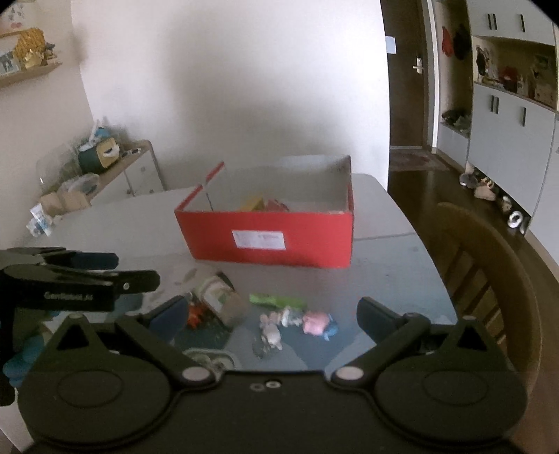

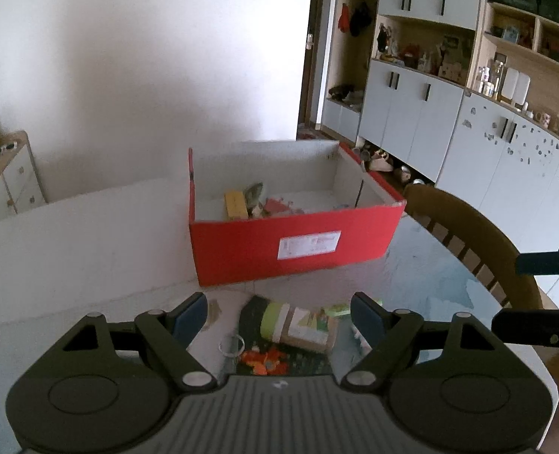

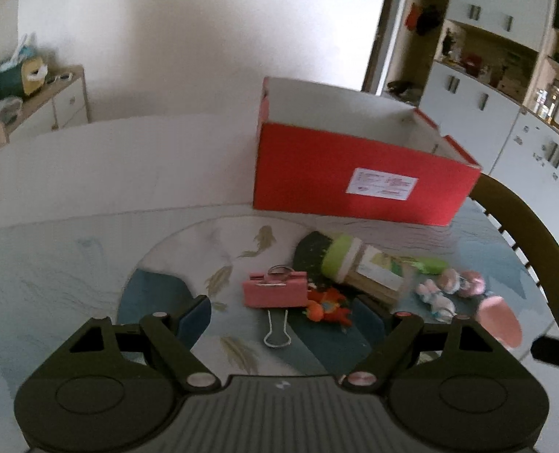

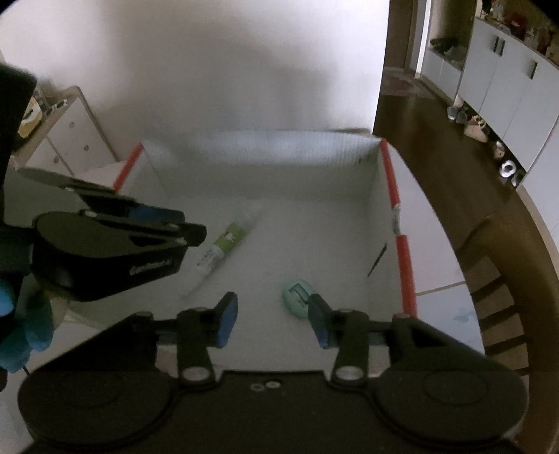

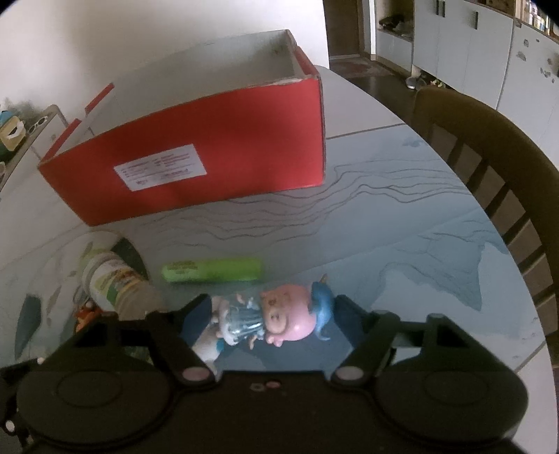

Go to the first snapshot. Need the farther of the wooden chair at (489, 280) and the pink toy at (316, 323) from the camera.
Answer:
The wooden chair.
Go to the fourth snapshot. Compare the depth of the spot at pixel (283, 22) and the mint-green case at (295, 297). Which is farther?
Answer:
The spot at pixel (283, 22).
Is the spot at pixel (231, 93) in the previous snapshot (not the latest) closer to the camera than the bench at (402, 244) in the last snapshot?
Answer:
Nope.
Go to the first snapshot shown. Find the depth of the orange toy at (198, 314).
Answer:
Around 0.338 meters.
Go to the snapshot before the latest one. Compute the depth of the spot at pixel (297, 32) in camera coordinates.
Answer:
Around 0.711 meters.
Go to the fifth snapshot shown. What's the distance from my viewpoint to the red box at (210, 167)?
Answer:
Around 0.201 meters.
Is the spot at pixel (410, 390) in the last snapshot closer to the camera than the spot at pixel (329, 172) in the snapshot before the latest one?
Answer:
Yep.
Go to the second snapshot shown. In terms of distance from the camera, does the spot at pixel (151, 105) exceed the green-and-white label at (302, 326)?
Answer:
Yep.
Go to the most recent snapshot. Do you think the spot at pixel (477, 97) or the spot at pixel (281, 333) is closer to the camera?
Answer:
The spot at pixel (281, 333).
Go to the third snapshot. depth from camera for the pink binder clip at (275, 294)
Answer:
Around 0.199 meters.
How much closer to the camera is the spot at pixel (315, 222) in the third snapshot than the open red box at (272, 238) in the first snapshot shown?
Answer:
0.073 meters.
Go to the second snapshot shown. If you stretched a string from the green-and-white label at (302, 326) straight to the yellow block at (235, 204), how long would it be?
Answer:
Around 0.230 meters.
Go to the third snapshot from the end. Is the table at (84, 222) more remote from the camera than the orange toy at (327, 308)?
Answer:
Yep.
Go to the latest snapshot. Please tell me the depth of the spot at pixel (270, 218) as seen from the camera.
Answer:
Around 0.216 meters.
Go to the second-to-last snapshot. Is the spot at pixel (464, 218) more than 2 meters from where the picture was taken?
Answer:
Nope.
